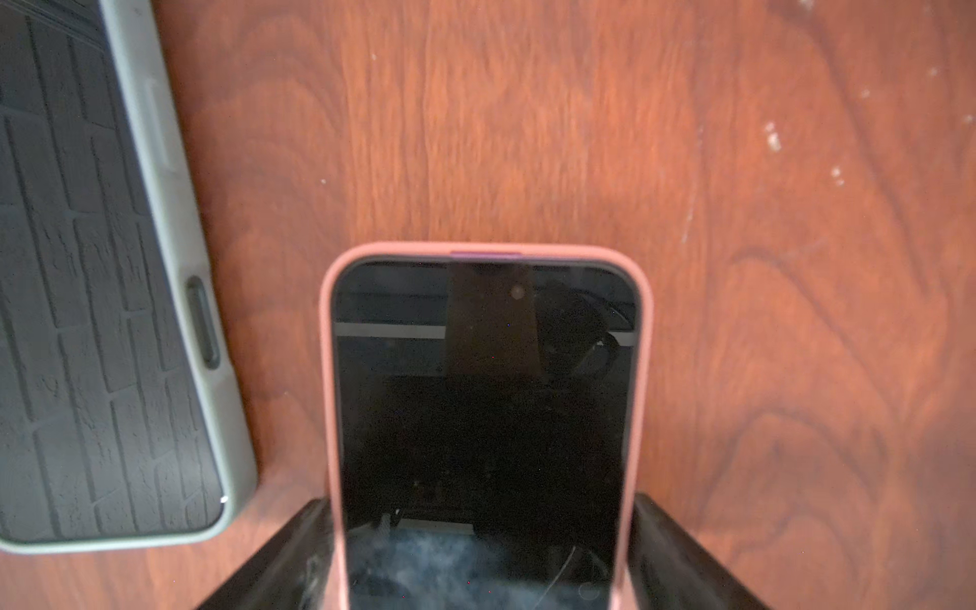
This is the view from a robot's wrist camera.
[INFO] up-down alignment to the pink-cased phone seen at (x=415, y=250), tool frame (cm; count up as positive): 7
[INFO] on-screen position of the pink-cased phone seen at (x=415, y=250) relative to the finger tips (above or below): above
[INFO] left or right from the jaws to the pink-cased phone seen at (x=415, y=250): left
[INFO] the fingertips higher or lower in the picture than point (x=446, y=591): higher
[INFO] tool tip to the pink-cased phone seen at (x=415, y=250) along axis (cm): 1
